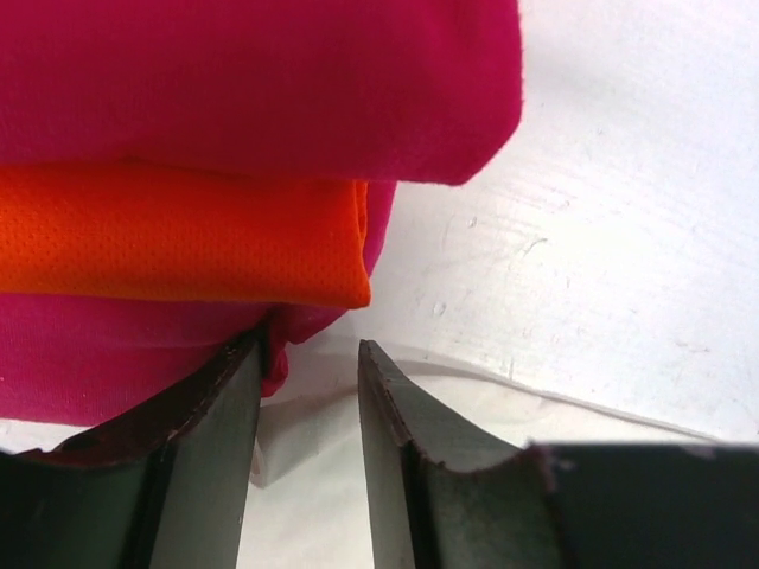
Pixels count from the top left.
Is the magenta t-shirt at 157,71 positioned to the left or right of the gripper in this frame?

Hmm, left.

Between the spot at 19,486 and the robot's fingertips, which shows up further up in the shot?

In the shot, the robot's fingertips appear further up.

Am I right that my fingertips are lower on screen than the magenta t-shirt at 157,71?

Yes.

